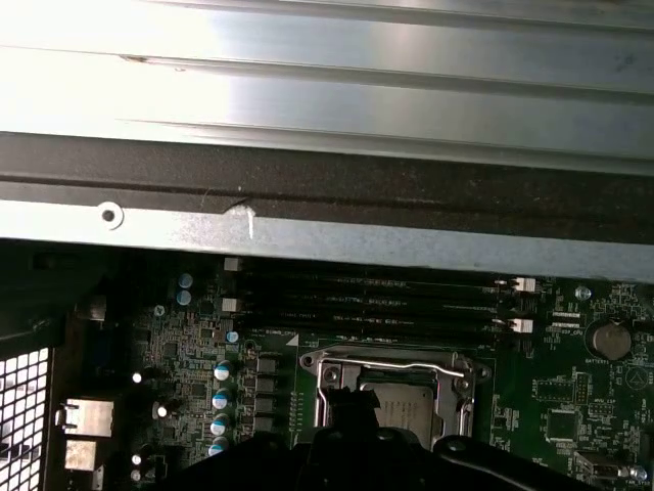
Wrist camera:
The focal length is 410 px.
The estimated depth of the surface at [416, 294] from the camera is 0.216 m.
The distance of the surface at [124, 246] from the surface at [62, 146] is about 0.020 m.
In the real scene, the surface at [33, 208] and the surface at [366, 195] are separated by 0.058 m, point to point.
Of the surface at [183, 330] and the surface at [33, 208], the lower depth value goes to the surface at [33, 208].
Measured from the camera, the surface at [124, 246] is 0.071 m away.
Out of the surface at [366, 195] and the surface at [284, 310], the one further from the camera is the surface at [284, 310].
